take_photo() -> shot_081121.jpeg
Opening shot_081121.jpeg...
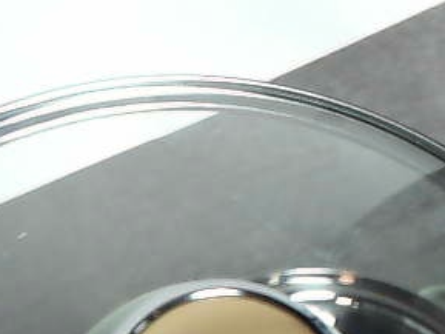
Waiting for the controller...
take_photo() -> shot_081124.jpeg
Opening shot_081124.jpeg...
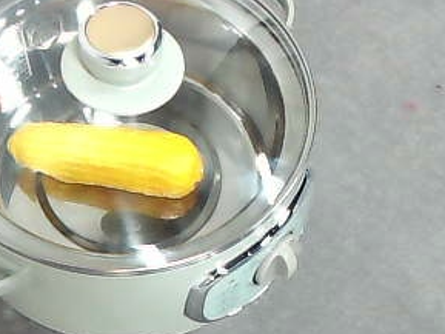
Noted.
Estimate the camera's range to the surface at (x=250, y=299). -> 17.8 inches
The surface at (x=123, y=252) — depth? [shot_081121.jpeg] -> 26.3 inches
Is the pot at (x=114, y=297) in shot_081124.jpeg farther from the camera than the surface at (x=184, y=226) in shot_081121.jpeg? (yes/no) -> No
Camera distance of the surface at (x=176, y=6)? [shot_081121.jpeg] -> 29.3 inches
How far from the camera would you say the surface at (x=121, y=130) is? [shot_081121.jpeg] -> 30.8 inches
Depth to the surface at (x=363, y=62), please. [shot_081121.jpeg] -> 36.5 inches
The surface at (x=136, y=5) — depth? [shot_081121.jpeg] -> 28.0 inches
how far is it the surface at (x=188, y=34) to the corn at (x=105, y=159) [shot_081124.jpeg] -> 4.5 inches
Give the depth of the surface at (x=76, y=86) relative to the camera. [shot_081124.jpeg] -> 15.8 inches
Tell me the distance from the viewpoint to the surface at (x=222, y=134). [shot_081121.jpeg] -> 31.8 inches
